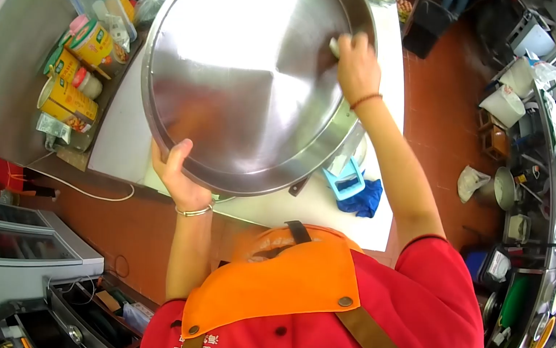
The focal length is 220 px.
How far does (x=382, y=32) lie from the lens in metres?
0.804

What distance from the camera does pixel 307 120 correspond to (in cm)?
46.0

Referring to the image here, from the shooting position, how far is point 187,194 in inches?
11.17

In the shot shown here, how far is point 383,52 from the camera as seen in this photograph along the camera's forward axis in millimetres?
779

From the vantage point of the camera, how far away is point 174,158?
26.1 centimetres

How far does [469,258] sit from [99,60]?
2259 millimetres

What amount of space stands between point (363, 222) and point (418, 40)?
191.6 centimetres

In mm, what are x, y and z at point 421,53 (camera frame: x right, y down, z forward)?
(1366, -1146, 1572)

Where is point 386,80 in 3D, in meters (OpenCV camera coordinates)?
(0.428, -0.369, 0.752)

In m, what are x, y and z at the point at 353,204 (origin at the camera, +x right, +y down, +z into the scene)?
(0.228, 0.094, 0.639)

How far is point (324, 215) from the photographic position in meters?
0.653

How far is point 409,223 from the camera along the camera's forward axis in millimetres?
321

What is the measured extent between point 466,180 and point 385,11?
1347 mm

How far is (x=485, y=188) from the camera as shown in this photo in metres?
1.217

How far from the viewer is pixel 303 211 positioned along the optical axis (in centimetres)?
66.1
